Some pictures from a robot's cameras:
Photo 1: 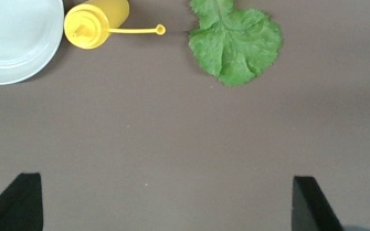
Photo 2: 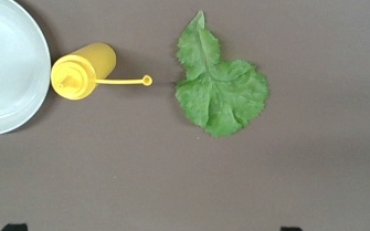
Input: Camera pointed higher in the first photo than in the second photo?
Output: no
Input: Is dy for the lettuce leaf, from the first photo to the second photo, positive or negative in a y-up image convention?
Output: negative
